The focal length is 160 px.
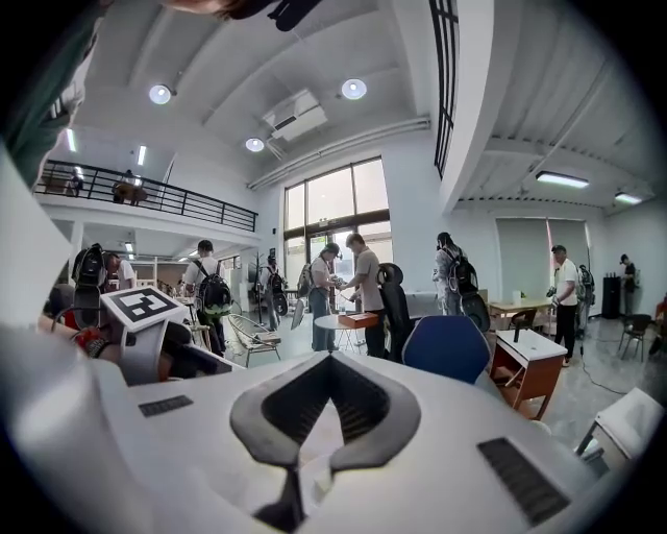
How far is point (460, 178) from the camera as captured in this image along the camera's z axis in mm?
1601

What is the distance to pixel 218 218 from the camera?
397.1cm

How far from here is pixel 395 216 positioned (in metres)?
3.332

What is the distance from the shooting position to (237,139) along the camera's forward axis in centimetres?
368.6

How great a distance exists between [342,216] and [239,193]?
11.786ft

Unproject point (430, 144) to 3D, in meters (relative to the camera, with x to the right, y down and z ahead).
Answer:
(2.346, -3.065, 2.822)

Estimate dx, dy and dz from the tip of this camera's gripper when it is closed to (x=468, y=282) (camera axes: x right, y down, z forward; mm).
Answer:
(1427, 59, 1253)

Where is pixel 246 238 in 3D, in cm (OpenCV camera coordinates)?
(-279.6, -106.4, 462.2)

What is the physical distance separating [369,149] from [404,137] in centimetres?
98.9

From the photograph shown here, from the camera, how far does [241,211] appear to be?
4614mm

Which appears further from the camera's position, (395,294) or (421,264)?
(421,264)

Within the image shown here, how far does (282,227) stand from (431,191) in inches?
167.57

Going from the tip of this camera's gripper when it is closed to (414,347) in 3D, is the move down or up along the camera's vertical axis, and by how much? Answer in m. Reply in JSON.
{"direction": "down", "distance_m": 0.337}

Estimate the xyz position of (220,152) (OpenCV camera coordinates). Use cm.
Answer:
(-362.7, -380.6, 367.8)

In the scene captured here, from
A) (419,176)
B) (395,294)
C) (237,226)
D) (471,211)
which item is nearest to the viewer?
(395,294)

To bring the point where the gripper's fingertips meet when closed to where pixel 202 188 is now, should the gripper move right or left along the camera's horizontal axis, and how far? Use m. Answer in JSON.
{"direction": "left", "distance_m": 3.771}

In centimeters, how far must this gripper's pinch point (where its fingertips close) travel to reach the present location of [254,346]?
132.2

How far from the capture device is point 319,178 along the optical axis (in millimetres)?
4491

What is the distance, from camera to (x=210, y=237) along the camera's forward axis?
3636mm

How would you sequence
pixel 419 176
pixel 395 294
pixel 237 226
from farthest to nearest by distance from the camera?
1. pixel 237 226
2. pixel 419 176
3. pixel 395 294

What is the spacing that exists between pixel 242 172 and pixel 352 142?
3818 millimetres

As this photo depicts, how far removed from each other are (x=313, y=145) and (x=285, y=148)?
1.046 m

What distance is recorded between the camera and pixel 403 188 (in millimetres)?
3222

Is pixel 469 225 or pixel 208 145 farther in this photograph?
pixel 208 145

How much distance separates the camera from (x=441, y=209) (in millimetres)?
2771

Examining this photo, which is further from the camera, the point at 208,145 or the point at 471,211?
the point at 208,145

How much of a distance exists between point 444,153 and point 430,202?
3.443 ft
